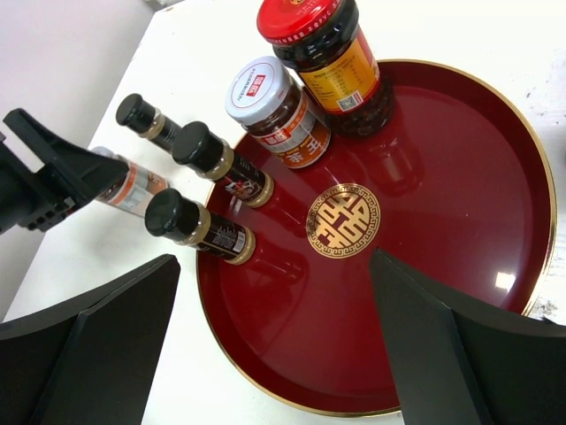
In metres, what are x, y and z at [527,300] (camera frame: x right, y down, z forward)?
(0.141, 0.049, 0.199)

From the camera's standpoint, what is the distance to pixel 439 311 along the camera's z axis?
0.083m

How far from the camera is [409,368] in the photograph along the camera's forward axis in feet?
0.339

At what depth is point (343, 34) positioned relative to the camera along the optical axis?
0.773 feet

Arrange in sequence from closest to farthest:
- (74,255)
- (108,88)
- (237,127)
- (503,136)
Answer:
(503,136) < (237,127) < (74,255) < (108,88)

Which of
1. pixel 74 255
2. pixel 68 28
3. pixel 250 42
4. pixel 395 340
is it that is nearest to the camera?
pixel 395 340

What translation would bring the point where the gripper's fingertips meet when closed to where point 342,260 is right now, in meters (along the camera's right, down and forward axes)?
(0.054, 0.019, 0.144)

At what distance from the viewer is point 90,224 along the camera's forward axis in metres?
0.547

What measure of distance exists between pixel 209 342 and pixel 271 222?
0.132m

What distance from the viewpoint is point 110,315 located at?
9.1 centimetres

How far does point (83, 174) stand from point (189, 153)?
0.139 metres

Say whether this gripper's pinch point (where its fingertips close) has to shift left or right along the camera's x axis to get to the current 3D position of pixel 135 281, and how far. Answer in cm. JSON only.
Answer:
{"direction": "left", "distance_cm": 4.1}

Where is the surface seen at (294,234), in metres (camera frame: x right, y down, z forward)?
(0.009, 0.018, 0.329)

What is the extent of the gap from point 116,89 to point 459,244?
76.8 cm

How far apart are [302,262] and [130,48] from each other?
718mm

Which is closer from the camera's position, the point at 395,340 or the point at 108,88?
the point at 395,340

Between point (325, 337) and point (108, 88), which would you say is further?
point (108, 88)

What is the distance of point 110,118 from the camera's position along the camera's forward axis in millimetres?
655

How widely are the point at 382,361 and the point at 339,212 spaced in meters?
0.126

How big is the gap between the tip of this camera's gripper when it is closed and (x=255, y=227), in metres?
0.210

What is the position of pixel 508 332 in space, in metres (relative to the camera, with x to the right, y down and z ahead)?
(0.040, 0.021, 0.061)

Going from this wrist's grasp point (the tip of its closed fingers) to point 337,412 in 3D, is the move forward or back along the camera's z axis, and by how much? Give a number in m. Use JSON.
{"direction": "forward", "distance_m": 0.077}

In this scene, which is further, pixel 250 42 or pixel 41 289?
pixel 41 289

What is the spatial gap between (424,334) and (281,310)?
0.223 metres

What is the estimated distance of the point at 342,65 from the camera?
0.826ft

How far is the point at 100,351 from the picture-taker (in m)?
0.086

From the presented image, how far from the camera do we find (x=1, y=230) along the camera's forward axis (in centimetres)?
30.5
